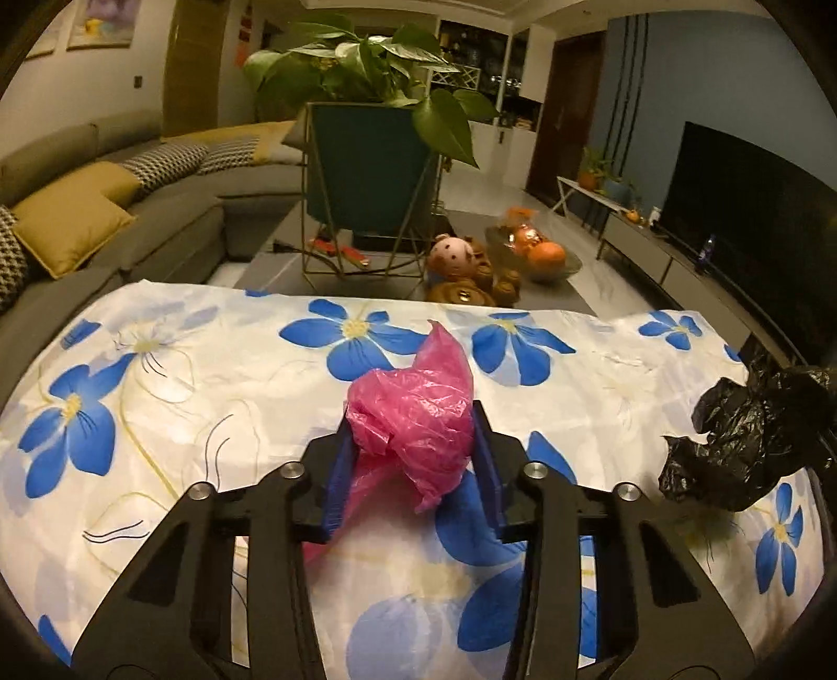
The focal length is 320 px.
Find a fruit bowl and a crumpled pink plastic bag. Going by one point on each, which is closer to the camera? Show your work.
Fruit bowl: pixel (538, 256), depth ≈ 61.0 cm
Crumpled pink plastic bag: pixel (419, 387), depth ≈ 10.7 cm
Depths: 10.7 < 61.0
Answer: crumpled pink plastic bag
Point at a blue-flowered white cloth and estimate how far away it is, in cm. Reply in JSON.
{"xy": [209, 392], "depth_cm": 13.3}
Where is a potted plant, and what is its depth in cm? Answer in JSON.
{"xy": [365, 167], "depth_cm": 31.5}
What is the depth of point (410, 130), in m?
0.282
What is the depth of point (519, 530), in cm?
6.2
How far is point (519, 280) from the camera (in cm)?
53.6
